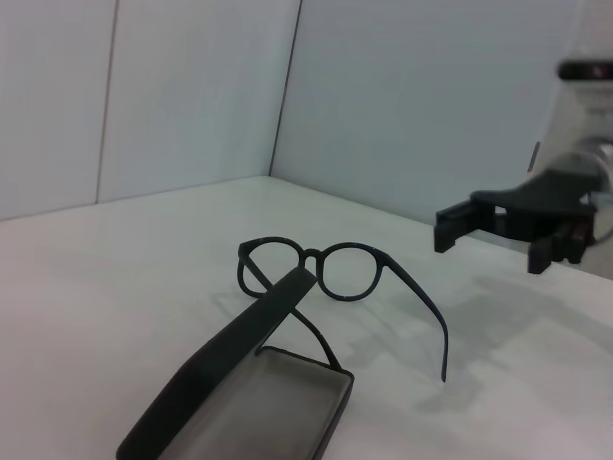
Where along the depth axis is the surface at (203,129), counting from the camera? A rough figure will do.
That's 815 millimeters.
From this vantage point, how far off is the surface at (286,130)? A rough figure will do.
Looks like 1001 millimeters.
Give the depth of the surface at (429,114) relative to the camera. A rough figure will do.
903 millimeters or so.
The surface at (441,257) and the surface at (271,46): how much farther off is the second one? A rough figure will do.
Just about 138 millimeters.
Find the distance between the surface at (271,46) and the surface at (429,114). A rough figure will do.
~254 millimeters
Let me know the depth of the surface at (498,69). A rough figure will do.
Depth: 855 millimeters.
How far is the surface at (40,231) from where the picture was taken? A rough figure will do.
It's 571 millimeters away.
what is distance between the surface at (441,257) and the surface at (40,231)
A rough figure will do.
I'd say 464 millimeters.
